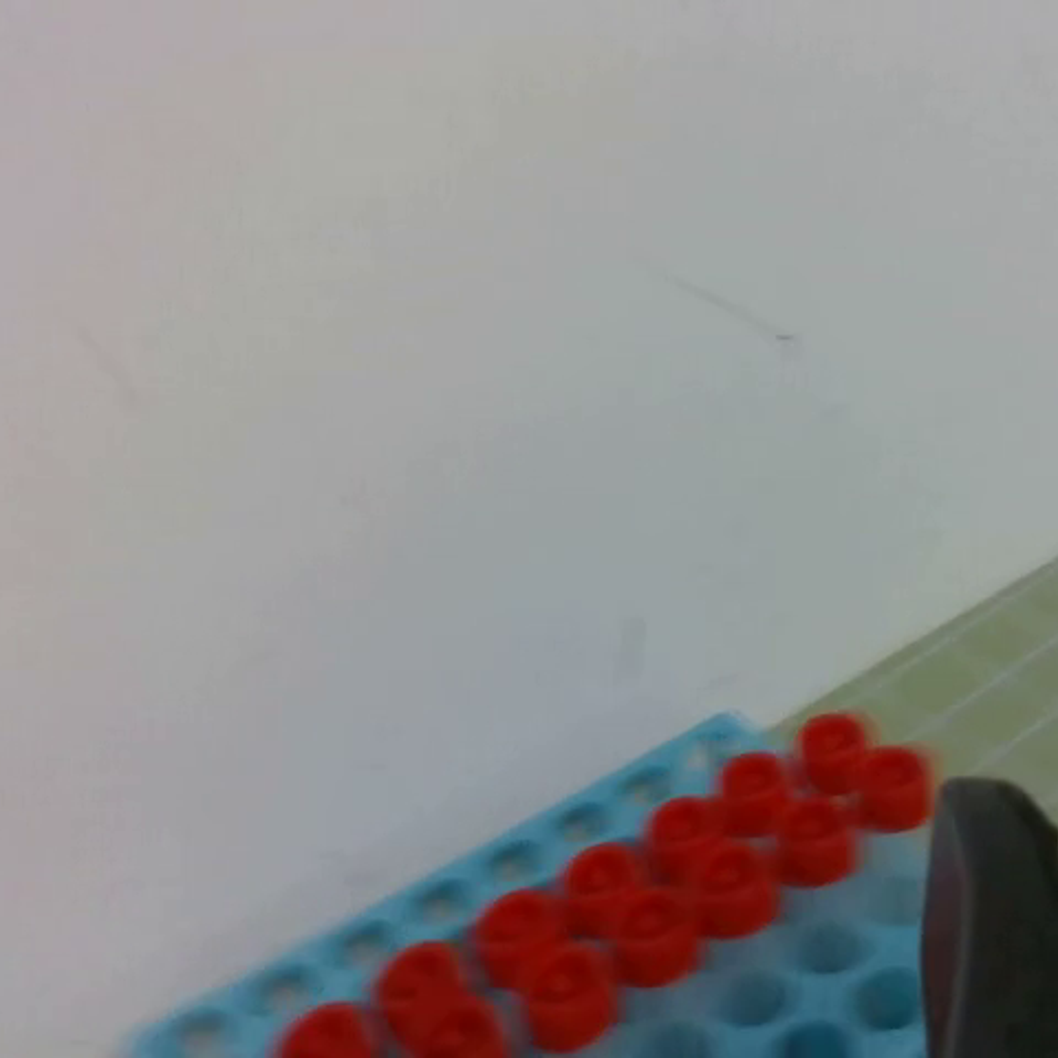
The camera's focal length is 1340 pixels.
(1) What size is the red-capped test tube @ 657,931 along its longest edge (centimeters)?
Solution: 3.9 cm.
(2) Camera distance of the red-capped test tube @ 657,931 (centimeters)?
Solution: The red-capped test tube @ 657,931 sits about 43.0 cm away.
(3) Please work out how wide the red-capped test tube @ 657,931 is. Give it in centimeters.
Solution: 2.6 cm wide.
